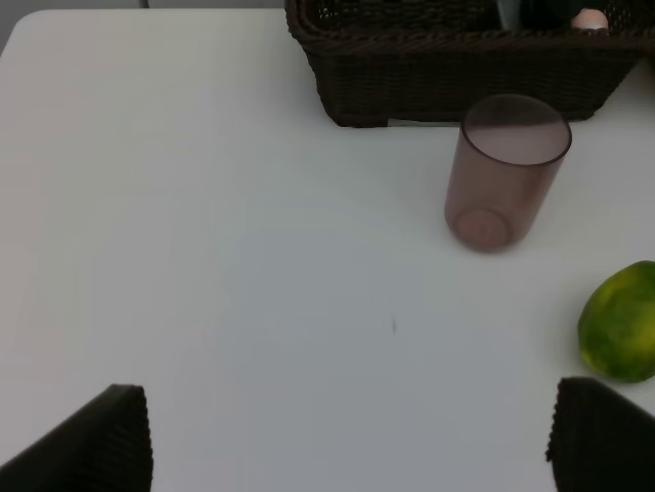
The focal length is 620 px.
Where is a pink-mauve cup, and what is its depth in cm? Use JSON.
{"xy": [504, 170], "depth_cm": 37.1}
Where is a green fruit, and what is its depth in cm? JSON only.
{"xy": [621, 321], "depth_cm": 34.5}
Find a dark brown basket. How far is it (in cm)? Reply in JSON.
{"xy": [430, 72], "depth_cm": 46.4}
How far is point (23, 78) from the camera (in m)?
0.552
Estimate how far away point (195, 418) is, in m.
0.361
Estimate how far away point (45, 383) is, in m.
0.372
